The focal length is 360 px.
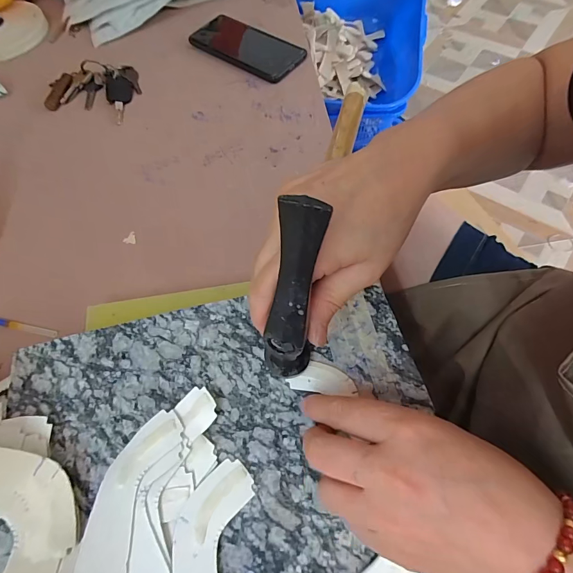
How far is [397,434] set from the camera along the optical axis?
183 mm

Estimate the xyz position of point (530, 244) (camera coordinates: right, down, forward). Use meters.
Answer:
(0.750, -0.129, 1.103)

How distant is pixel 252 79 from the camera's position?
47.8cm

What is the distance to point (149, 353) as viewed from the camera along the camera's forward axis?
0.28 m

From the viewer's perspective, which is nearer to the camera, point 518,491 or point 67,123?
point 518,491

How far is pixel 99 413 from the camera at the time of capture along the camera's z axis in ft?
0.86

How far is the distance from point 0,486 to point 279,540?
176 millimetres

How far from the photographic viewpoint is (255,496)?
23.5 cm

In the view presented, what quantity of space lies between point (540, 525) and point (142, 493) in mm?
218

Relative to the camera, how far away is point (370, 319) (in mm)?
287

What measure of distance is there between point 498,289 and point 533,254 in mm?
860

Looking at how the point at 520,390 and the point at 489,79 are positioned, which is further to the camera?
the point at 520,390

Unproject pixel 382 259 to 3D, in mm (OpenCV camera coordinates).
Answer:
(53, -15, 199)

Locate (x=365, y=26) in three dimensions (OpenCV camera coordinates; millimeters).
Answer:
(250, -818, 1129)

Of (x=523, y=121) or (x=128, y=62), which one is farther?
(x=128, y=62)

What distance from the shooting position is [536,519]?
16.4 cm

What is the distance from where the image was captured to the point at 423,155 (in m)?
0.20

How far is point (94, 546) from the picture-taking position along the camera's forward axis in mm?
206

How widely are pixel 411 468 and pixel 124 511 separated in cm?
17.4

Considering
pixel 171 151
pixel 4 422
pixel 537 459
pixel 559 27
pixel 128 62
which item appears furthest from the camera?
pixel 559 27

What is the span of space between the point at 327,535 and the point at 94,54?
648 mm

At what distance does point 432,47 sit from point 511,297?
157.1 centimetres

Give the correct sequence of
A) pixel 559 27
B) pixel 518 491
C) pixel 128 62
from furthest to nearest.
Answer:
pixel 559 27 > pixel 128 62 > pixel 518 491
